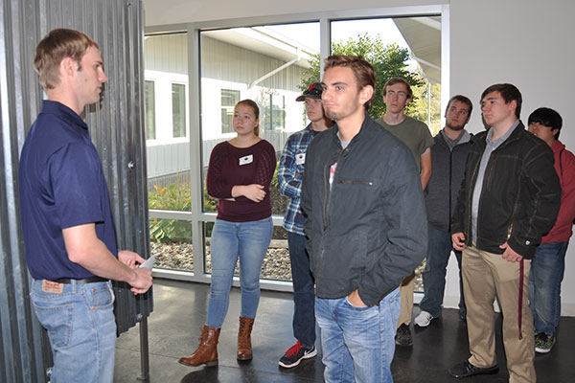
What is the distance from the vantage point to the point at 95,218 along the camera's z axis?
1709 mm

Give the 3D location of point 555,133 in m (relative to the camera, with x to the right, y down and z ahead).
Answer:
(2.21, -0.48, 4.05)

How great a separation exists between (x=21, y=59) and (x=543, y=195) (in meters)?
2.91

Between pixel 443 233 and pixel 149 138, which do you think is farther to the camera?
pixel 149 138

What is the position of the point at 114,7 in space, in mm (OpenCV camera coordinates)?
(-993, -1059, 2812)

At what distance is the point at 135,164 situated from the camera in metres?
3.10

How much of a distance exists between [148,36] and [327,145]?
4.44 metres

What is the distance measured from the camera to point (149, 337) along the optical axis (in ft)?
13.7

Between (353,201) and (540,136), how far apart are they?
2750 mm

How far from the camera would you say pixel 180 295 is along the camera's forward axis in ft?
17.5

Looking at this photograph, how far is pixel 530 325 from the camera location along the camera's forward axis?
3.06 m

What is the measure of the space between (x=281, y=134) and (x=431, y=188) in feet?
6.38

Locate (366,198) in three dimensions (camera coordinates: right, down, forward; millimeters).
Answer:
(324, 29, 2006)

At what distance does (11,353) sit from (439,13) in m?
4.51

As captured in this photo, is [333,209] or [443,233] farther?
[443,233]

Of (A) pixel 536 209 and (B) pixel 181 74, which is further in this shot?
(B) pixel 181 74

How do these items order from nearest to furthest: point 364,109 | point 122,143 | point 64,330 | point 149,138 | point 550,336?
point 64,330 < point 364,109 < point 122,143 < point 550,336 < point 149,138

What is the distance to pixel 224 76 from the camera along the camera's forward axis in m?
5.70

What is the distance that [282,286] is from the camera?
5.45m

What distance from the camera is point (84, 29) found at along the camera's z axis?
8.39ft

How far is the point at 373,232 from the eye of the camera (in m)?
2.03

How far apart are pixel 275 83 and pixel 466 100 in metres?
2.15

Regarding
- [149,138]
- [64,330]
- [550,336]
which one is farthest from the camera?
[149,138]
